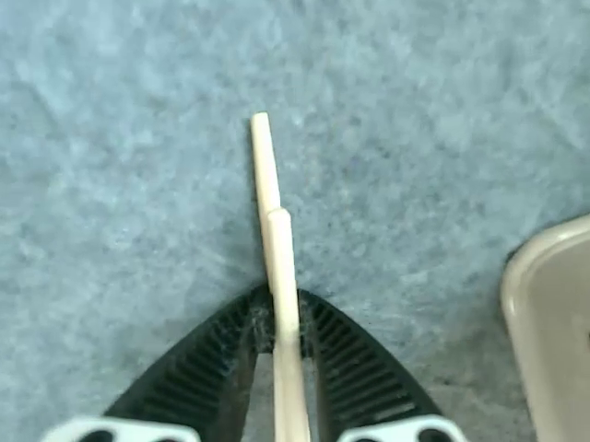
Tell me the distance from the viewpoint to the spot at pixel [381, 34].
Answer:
9.7 centimeters
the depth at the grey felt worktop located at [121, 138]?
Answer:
10.1 centimeters
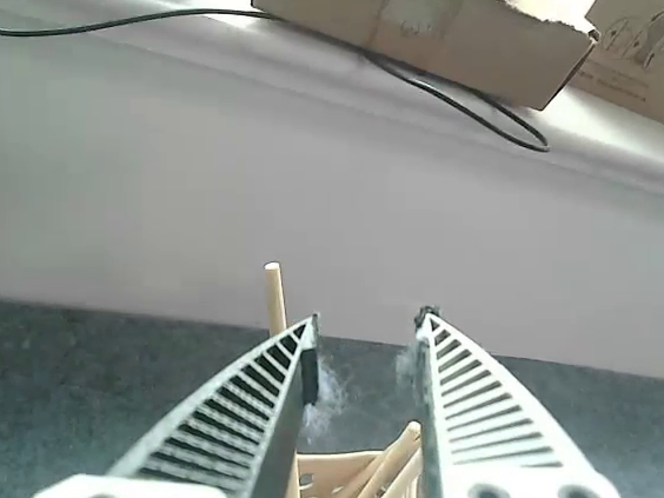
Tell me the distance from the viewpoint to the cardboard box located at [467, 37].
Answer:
28.6 centimeters
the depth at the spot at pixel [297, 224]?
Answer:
40.3 centimeters
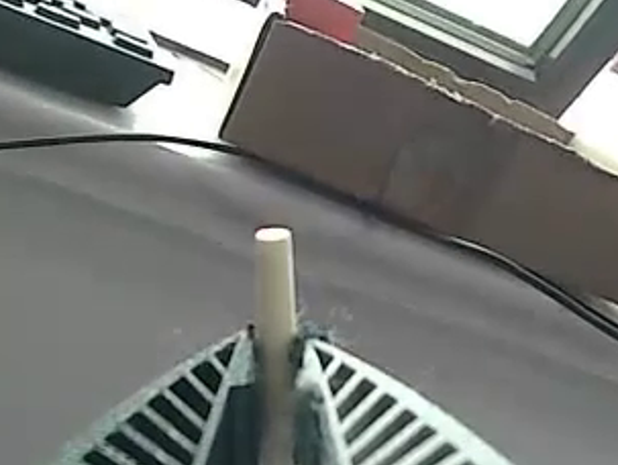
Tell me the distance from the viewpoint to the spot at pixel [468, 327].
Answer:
36.8 centimeters
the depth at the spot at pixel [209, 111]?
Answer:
37.6 centimeters
